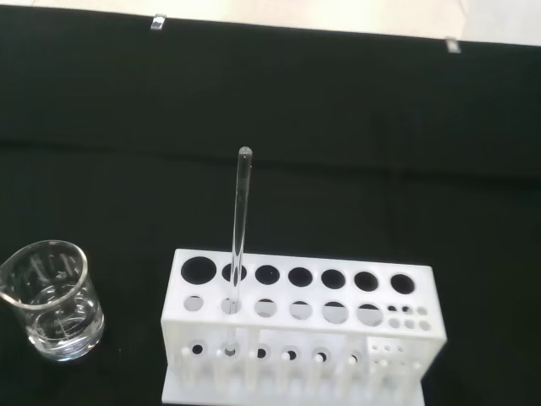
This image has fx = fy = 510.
greater camera distance (the rack seen at x=296, y=331, the surface at x=338, y=235):
surface at x=338, y=235
farther from camera (the surface at x=370, y=352 vs the surface at x=153, y=106):
surface at x=153, y=106
measured depth of the surface at x=24, y=42 (m):
0.80
depth reading for the surface at x=311, y=146 (m):
0.69
3D dist the surface at x=298, y=296 to the rack seen at x=296, y=331 (m):
0.03
